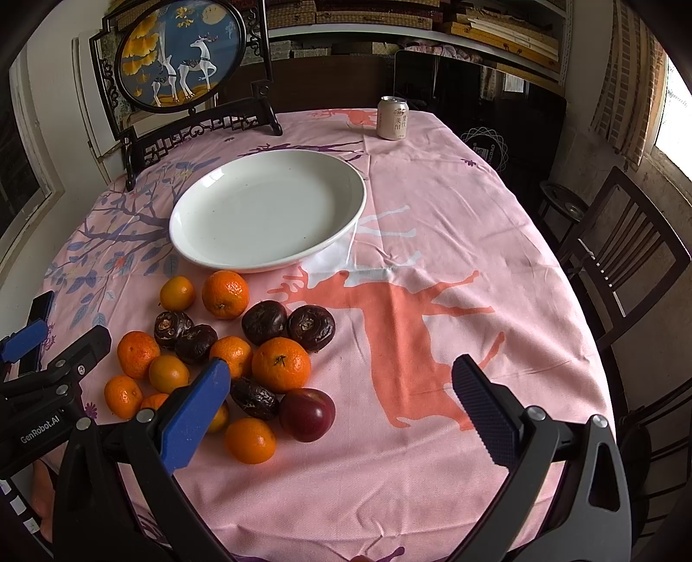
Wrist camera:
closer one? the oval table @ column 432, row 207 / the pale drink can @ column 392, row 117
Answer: the oval table
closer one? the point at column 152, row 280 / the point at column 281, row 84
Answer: the point at column 152, row 280
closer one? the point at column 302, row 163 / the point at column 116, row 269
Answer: the point at column 116, row 269
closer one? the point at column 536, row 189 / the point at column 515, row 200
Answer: the point at column 515, row 200
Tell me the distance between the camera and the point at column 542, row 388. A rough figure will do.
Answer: 0.18 meters
